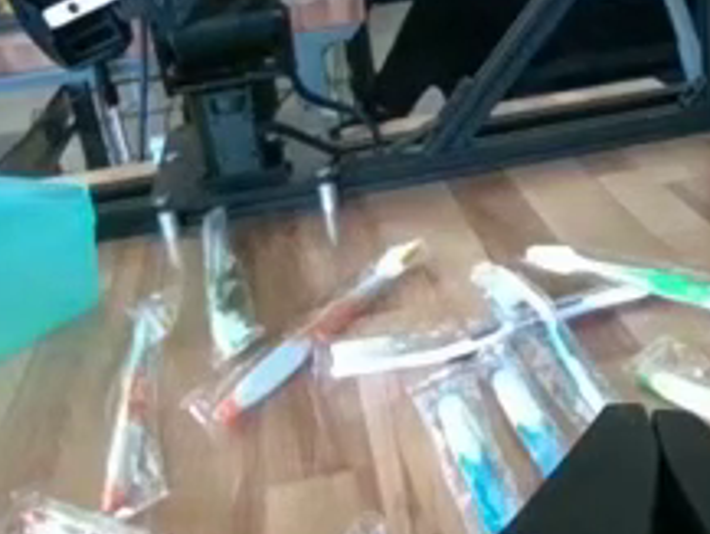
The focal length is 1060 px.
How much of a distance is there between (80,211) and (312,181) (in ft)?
0.573

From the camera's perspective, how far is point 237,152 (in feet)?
2.477

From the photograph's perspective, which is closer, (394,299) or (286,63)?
(394,299)

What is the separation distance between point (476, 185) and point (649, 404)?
33.2 cm

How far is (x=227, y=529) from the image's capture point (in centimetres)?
42.0

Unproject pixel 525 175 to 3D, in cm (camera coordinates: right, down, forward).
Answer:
(12.3, -6.5, 75.1)

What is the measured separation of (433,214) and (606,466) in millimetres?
618

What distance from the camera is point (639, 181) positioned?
2.287 ft

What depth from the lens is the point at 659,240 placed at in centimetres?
60.1

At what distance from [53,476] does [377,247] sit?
10.04 inches

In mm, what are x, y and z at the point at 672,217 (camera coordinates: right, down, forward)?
(195, -30, 630)

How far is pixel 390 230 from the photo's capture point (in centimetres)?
68.9

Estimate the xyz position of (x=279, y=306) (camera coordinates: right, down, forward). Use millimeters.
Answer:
(-39, 22, 608)

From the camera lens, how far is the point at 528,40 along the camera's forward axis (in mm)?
749

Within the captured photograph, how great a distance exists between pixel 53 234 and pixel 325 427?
0.765 ft

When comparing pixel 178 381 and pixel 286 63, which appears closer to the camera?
pixel 178 381

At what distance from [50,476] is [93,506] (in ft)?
0.128

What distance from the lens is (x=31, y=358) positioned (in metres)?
0.606

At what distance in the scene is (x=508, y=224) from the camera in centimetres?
66.6

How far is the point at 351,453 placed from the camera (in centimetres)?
45.2
